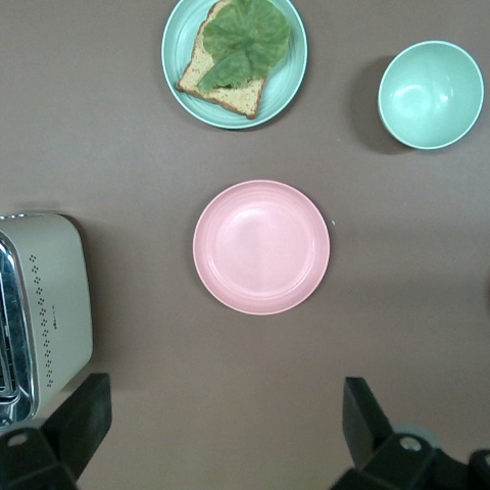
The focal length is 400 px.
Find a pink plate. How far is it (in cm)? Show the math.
Location: (261, 247)
Edges: (193, 247), (330, 247)
Span in the image = 330 − 193 = 137 px
Real span ≈ 20.3 cm
Distance from the camera = focal length × real span ÷ span in the image = 400 × 20.3 ÷ 137 = 59.3 cm
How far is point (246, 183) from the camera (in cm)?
57.2
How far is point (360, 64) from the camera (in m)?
0.556
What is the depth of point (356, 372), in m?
0.625
